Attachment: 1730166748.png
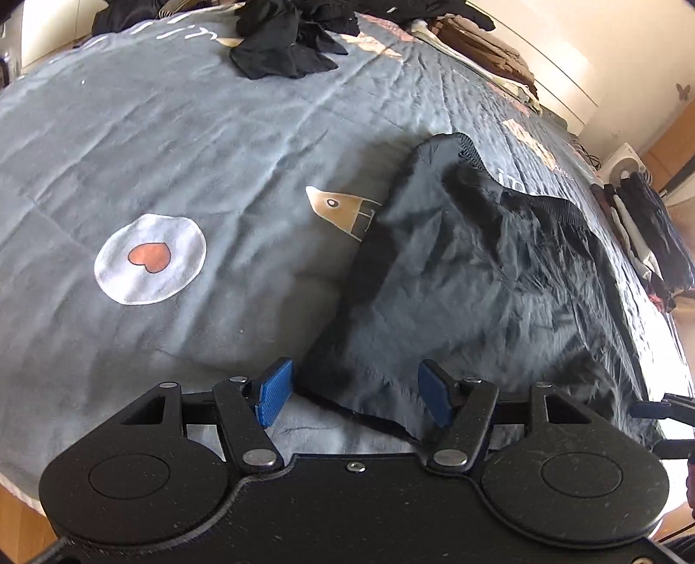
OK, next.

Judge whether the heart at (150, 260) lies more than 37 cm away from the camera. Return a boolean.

False

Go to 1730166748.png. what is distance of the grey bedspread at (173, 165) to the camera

19.9 cm.

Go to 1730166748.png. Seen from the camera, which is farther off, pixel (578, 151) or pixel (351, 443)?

Pixel (578, 151).

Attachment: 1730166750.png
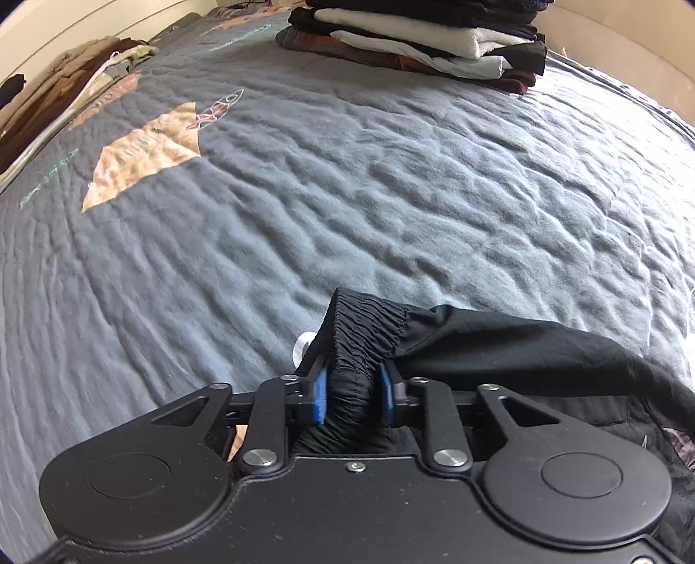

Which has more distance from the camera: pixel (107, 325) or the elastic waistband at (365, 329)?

Pixel (107, 325).

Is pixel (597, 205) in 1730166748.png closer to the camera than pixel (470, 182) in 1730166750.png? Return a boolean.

False

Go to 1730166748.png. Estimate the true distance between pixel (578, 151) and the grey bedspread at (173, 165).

180.5 cm.

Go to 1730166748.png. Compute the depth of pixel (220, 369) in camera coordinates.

15.0 cm.

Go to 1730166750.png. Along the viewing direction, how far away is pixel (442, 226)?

22.7 cm.

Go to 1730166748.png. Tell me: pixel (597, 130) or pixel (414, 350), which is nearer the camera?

Pixel (414, 350).

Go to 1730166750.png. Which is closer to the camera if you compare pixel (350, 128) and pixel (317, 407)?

Pixel (317, 407).

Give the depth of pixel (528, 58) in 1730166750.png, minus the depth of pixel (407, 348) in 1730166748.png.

11.2 cm.

